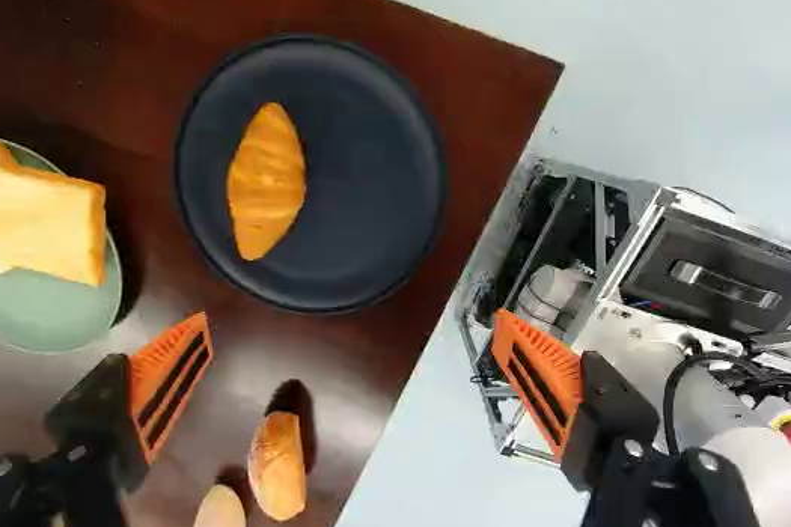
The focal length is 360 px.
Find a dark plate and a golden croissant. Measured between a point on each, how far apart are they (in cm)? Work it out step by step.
Dark plate: at (362, 231), depth ≈ 34.9 cm
Golden croissant: at (265, 175), depth ≈ 29.9 cm
Gap in the image plane ≈ 9.3 cm
Depth gap = 34.9 - 29.9 = 5.0 cm
Total distance = sqrt(gap in the image plane^2 + depth gap^2) = sqrt(9.3^2 + 5.0^2) = 10.6 cm
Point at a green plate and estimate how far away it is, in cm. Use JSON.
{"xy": [41, 313], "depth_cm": 42.7}
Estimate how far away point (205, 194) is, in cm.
35.1
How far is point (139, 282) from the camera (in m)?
0.41
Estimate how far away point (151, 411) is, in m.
0.13
